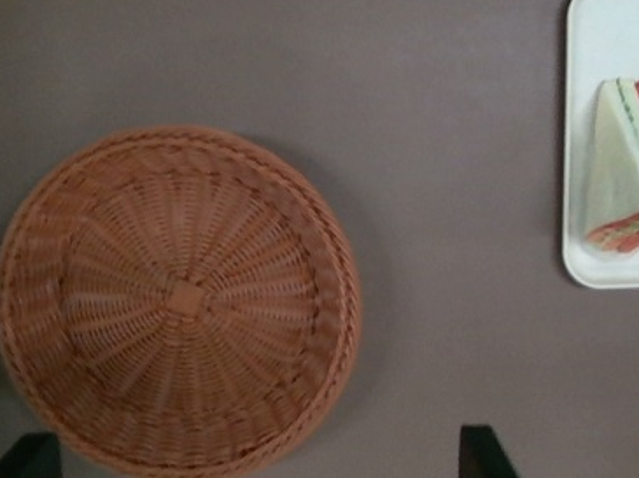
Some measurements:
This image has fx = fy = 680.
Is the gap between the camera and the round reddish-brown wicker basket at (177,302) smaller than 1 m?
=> yes
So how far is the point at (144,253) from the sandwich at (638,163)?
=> about 0.405 m
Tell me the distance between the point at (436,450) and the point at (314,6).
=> about 0.409 m
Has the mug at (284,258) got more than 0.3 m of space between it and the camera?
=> not visible
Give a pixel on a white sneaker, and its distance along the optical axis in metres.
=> white sneaker not visible
